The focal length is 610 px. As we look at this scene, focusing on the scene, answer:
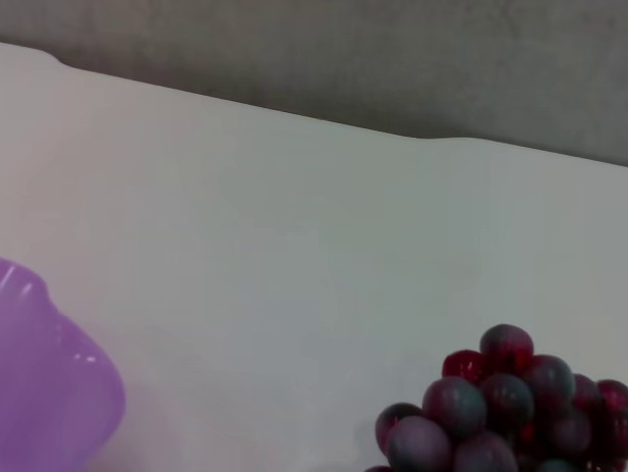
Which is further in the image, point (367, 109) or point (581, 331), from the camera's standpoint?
point (367, 109)

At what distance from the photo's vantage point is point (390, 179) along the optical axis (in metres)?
0.440

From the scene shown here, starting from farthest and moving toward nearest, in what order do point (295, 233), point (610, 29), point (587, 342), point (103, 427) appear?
point (610, 29) → point (295, 233) → point (587, 342) → point (103, 427)

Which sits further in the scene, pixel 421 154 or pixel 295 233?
pixel 421 154

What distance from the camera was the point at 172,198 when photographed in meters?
0.391

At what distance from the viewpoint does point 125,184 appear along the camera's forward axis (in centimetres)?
40.0

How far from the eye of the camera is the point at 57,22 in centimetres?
56.8

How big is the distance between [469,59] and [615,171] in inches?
5.73

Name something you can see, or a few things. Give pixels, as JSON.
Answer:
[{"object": "grape", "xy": [502, 418]}]

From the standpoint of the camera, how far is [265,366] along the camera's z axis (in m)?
0.278

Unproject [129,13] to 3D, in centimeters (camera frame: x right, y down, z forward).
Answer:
(-15.9, -19.2, 54.0)

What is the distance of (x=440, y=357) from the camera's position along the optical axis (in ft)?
0.961

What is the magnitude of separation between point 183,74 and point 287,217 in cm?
24.1

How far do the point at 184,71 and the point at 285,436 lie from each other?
0.398 metres

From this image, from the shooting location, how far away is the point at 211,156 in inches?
17.46

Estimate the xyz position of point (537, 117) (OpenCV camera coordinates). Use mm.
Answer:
(180, -95, 497)

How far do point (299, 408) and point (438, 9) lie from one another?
33.3cm

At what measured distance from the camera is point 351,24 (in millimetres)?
491
